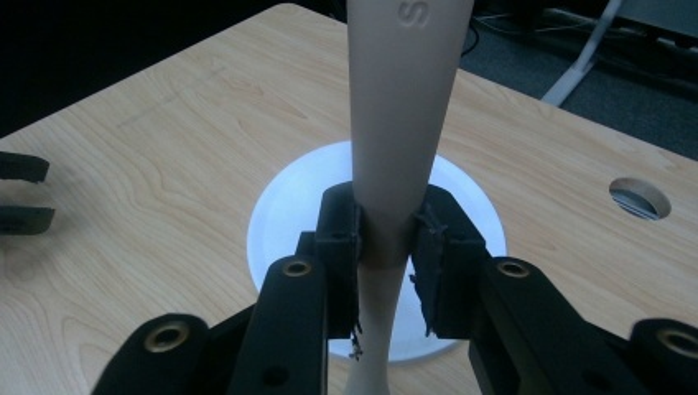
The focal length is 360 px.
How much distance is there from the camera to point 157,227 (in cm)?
31.1

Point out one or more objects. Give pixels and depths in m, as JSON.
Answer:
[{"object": "spatula handle", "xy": [399, 99], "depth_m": 0.066}]

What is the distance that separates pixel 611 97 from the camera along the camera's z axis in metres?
1.322

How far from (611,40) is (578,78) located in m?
0.418

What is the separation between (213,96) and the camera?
0.428 metres

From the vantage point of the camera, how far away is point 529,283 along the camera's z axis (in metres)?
0.066

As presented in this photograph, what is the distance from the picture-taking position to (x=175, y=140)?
38.1 cm

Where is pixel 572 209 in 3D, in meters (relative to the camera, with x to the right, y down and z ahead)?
(0.201, 0.012, 0.319)

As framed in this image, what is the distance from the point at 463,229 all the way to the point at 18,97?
1.389m

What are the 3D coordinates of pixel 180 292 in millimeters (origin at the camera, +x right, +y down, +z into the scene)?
(-129, 73, 274)

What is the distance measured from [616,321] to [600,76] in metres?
1.519

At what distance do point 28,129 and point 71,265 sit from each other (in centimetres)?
21.2

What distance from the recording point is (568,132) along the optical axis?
1.257ft

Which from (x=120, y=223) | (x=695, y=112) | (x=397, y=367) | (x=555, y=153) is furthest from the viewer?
(x=695, y=112)

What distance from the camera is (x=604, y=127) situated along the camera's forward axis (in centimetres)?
38.7

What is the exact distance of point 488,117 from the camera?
400 mm

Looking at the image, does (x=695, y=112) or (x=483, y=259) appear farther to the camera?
(x=695, y=112)

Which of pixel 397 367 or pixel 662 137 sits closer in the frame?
pixel 397 367
